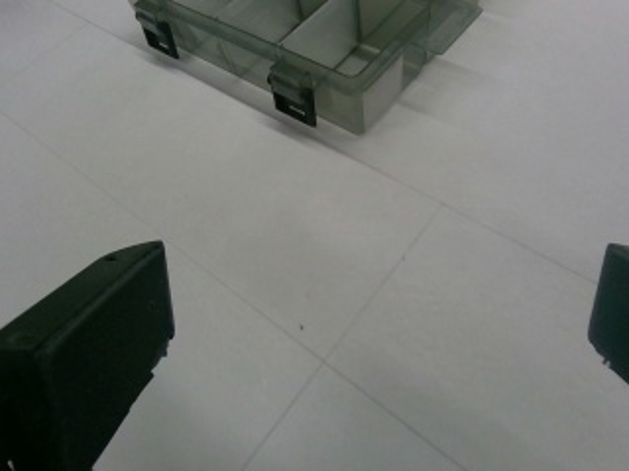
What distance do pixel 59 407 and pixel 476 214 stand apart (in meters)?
0.181

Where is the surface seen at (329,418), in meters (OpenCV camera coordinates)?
(0.006, 0.072, 0.168)

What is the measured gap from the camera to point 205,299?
0.665ft

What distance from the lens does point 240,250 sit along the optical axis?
0.212 meters

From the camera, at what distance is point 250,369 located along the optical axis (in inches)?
7.21

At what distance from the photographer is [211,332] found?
0.194 metres

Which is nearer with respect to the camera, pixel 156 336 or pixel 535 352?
pixel 156 336

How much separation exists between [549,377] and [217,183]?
0.597ft

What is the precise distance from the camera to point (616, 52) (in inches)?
9.11

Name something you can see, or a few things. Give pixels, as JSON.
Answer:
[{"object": "box", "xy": [317, 50]}]

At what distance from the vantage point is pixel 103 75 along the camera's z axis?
11.68 inches

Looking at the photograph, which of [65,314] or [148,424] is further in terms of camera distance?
[148,424]

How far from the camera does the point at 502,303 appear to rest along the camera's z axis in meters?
0.177

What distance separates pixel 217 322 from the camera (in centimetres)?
19.6

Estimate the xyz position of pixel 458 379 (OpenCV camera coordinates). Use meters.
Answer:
(0.057, 0.057, 0.166)

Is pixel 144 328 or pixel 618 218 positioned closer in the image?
pixel 144 328

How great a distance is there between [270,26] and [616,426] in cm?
26.9

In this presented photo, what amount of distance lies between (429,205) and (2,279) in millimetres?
221
